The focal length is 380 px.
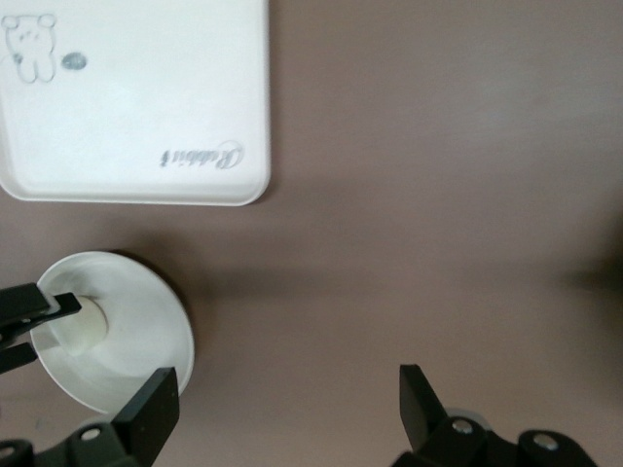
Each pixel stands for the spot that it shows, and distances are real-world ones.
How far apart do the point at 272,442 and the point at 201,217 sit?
26.7 centimetres

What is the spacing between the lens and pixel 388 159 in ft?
1.122

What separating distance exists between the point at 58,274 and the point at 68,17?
261 millimetres

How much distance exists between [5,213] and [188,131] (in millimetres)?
249

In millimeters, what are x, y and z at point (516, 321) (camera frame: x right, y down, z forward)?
(192, 82, 355)

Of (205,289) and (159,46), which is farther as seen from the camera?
(205,289)

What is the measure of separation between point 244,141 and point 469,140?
0.666 feet

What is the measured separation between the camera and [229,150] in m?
0.359

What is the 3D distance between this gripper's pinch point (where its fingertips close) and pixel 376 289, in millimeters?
219

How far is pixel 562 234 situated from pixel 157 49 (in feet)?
1.329

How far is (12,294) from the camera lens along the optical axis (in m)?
0.334

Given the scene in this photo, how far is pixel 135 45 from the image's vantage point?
350 millimetres

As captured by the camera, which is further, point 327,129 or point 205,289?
point 205,289

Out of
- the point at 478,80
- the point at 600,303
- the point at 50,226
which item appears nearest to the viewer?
the point at 478,80

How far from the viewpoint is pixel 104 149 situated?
378 millimetres

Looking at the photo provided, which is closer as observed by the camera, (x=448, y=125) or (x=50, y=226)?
(x=448, y=125)

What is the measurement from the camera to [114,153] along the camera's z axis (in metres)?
0.378

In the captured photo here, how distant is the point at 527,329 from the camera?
355 millimetres

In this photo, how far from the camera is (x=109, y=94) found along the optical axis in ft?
1.193

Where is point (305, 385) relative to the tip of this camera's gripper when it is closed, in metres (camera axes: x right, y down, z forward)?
(0.001, 0.103, 0.242)

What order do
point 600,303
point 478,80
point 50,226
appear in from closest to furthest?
point 478,80 → point 600,303 → point 50,226

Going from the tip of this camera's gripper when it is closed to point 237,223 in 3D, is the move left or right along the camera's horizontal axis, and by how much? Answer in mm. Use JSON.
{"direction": "left", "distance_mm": 66}

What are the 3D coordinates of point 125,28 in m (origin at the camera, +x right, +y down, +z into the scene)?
(-0.176, -0.192, 0.348)

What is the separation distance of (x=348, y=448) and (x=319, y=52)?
16.01 inches

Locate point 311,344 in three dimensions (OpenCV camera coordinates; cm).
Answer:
(-0.3, 11.5, 39.5)

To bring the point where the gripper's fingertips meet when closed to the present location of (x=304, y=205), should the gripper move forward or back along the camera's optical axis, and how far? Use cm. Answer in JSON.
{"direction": "forward", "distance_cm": 20.0}

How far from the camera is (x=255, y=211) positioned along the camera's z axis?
1.225 feet
